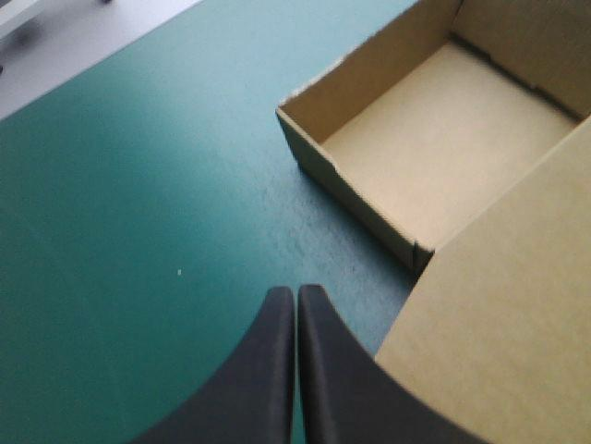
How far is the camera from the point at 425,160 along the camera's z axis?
411mm

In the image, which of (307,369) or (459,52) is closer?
(307,369)

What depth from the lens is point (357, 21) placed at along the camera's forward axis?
49.8 cm

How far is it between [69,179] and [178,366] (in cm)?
22.9

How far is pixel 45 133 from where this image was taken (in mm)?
506

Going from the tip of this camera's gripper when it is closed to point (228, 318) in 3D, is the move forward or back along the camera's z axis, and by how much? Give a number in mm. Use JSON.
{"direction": "forward", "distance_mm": 272}

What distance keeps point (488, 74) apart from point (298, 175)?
0.203m

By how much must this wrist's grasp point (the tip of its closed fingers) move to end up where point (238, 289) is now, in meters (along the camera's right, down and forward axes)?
(-0.048, 0.048, 0.280)

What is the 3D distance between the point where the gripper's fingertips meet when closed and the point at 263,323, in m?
0.027

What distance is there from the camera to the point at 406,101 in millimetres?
439

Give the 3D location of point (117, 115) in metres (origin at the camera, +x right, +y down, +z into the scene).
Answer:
(-0.190, -0.092, 0.502)

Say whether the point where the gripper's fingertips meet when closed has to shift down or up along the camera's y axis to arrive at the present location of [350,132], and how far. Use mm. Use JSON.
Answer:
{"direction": "up", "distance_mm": 95}

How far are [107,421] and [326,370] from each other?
1.215 feet

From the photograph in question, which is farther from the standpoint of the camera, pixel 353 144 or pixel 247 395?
pixel 353 144

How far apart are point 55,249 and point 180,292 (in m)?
0.140

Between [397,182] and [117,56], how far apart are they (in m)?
0.356

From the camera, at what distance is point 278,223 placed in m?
0.418

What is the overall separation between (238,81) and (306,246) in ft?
0.663

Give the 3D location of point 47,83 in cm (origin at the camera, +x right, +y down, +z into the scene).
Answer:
(-67.4, -31.9, 127.4)

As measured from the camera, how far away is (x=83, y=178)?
47.4cm

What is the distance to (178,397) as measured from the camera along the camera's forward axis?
373 mm

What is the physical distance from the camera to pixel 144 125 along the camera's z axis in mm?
490

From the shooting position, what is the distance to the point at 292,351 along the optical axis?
0.096 meters

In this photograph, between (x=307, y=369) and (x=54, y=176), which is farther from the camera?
(x=54, y=176)

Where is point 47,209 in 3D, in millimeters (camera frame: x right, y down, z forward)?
(-247, 11, 467)
